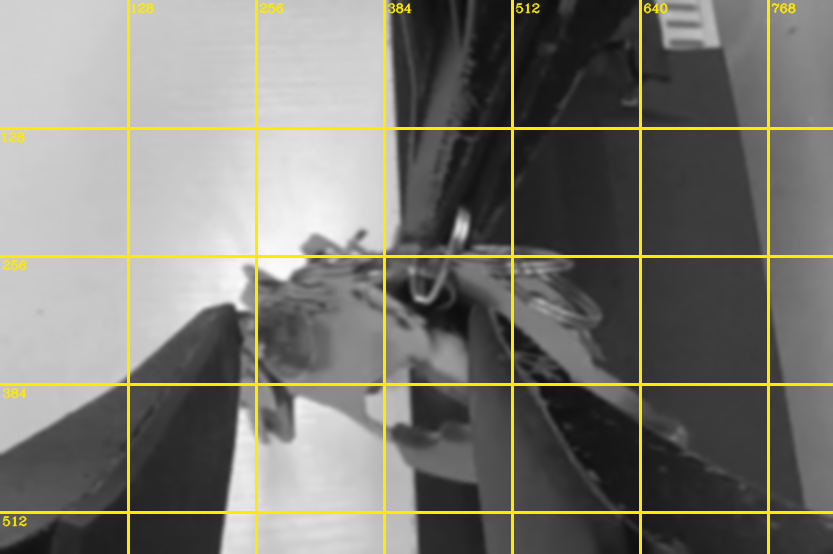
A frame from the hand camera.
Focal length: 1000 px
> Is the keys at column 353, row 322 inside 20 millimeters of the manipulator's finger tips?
No.
